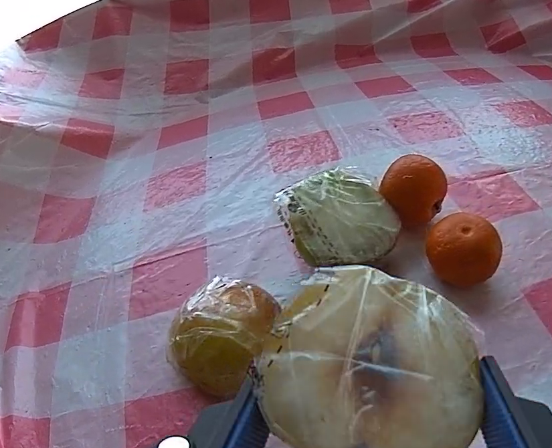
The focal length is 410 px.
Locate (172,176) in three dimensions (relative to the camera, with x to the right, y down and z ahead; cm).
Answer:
(-9.5, -4.4, 36.7)

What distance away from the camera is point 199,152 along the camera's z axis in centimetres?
39.1

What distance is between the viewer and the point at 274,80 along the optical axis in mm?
507

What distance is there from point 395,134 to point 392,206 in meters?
0.135

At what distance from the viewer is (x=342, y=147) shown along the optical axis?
0.343 metres

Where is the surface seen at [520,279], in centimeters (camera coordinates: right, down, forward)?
(13.7, 3.0, 20.2)

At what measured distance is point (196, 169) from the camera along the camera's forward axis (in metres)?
0.366

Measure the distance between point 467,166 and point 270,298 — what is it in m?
0.190

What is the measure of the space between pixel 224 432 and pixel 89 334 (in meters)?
0.196

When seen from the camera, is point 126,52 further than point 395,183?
Yes

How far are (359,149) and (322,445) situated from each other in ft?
0.913

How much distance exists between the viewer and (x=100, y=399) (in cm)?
20.5

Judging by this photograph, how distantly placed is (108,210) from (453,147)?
0.302 meters

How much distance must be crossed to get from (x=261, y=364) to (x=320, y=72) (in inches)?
18.39

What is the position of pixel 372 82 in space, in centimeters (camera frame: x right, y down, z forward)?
(10.5, -16.6, 45.2)

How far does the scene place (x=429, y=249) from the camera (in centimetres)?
20.7

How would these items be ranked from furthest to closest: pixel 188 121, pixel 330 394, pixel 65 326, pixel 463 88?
pixel 188 121
pixel 463 88
pixel 65 326
pixel 330 394

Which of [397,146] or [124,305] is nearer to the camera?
[124,305]

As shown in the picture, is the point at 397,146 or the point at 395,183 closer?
the point at 395,183

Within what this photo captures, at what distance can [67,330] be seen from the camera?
251 millimetres

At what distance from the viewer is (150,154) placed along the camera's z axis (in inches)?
16.32

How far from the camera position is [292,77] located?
0.506 m

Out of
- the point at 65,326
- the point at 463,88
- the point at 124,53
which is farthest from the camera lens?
the point at 124,53
